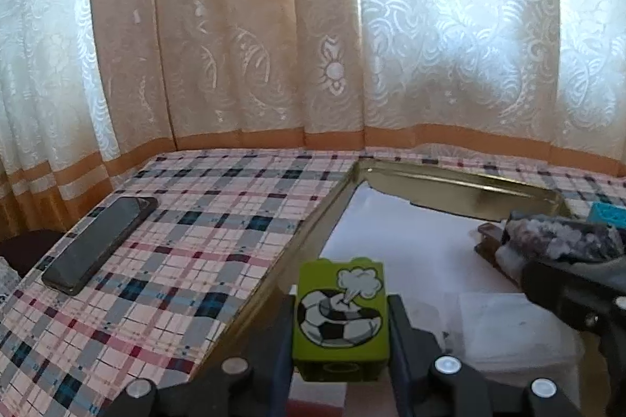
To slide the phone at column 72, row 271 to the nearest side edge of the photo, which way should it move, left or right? Left
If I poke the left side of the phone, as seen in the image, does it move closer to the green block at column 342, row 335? Yes
